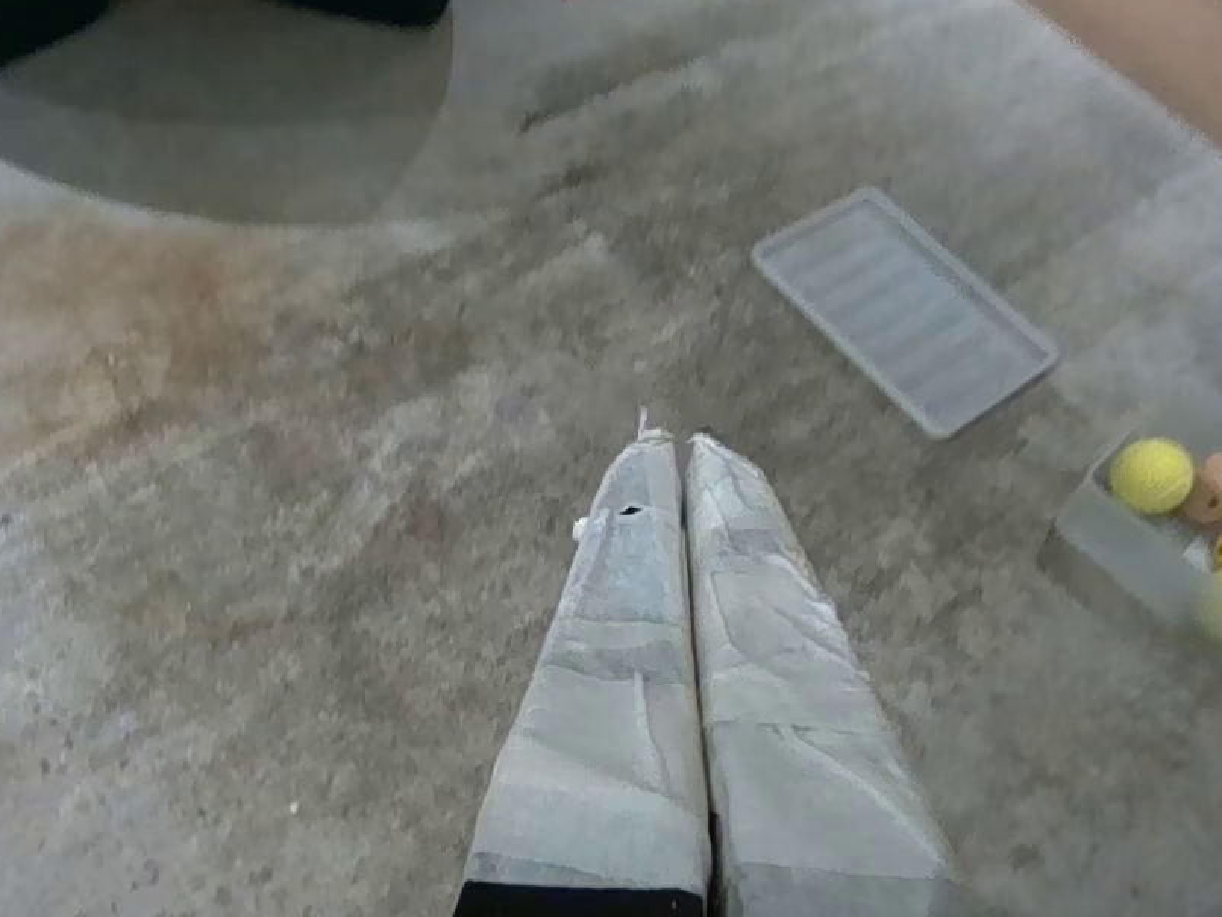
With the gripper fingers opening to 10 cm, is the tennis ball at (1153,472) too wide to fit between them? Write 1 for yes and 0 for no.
0
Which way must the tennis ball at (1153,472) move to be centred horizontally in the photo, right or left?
left
